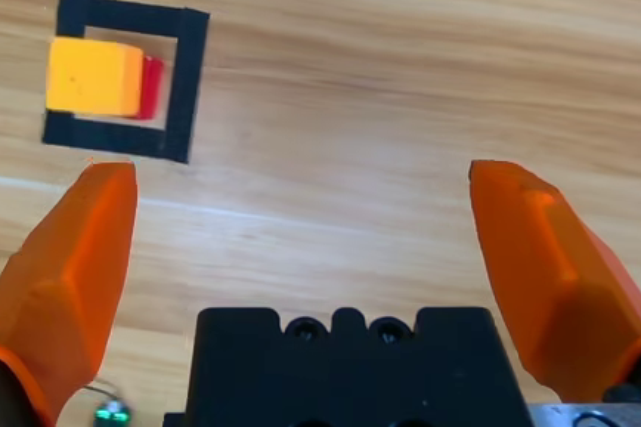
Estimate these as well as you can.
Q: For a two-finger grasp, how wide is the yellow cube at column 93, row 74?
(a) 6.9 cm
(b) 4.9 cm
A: (b)
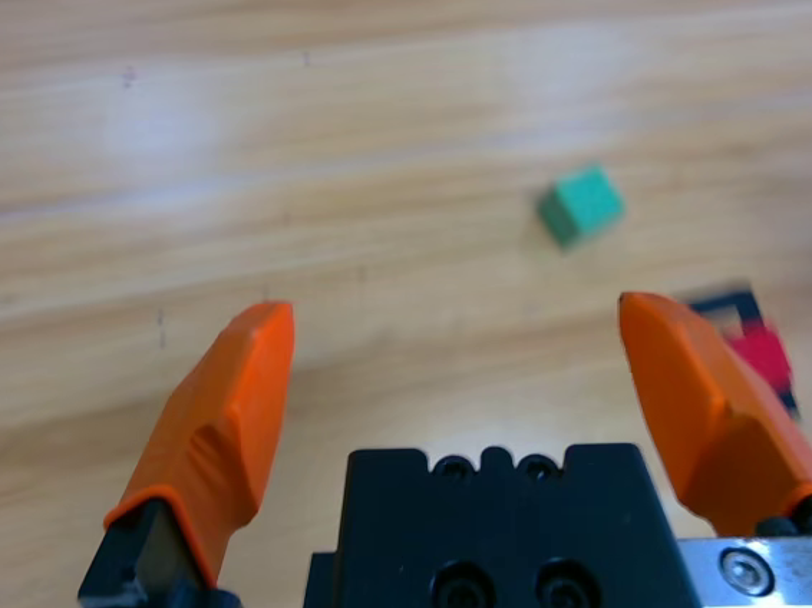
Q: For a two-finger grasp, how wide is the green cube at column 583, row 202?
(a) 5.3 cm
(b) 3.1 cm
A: (a)
